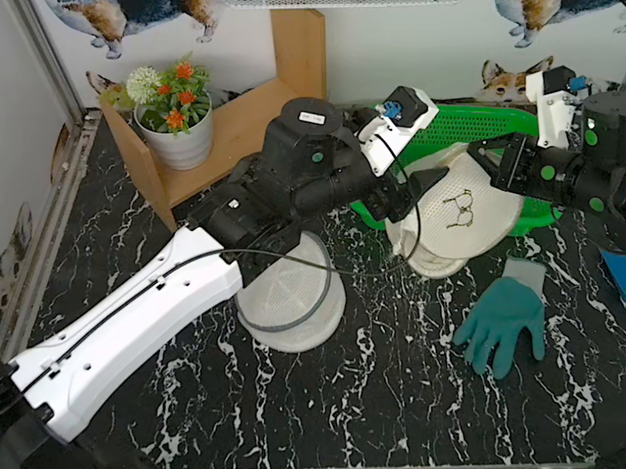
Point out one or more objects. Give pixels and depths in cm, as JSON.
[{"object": "artificial flower plant in pot", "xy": [172, 107], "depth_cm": 94.2}, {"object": "white plant pot", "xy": [188, 149], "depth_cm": 99.1}, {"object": "teal rubber glove", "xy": [512, 304], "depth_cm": 95.2}]
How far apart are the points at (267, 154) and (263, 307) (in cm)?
40.9
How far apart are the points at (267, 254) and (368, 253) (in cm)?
52.0
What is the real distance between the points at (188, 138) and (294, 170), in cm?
48.0
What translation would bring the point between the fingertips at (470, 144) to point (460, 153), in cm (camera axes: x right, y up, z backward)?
-0.8, -1.1, -1.3
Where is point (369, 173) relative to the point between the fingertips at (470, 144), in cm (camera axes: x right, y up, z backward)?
-13.4, -3.3, 12.0
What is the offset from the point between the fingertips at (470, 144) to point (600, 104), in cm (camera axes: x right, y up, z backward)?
7.9, 3.3, 17.8
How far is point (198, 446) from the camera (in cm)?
81.6
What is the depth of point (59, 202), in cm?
112.8
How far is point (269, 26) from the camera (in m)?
1.112
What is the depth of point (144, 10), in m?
1.088
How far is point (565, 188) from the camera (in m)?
0.599
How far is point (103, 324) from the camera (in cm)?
44.7
